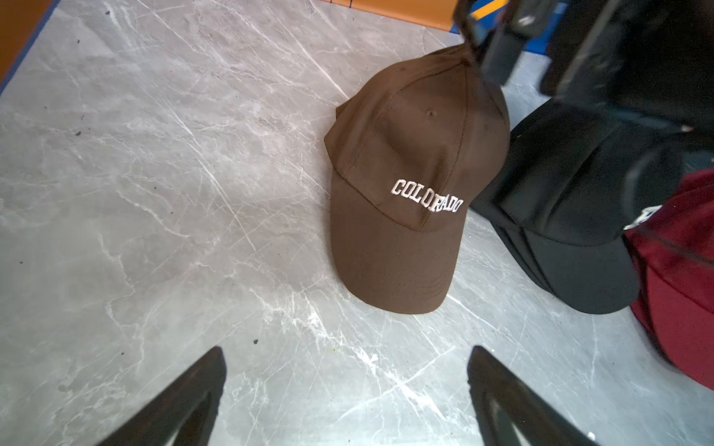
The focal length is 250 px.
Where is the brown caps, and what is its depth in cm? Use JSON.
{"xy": [406, 174], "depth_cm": 23.3}
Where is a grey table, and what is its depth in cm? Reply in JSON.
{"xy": [154, 193], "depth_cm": 25.8}
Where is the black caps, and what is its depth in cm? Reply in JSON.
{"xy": [560, 193], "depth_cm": 26.6}
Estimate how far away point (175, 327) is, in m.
0.223
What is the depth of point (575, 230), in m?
0.282
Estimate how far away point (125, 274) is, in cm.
22.8
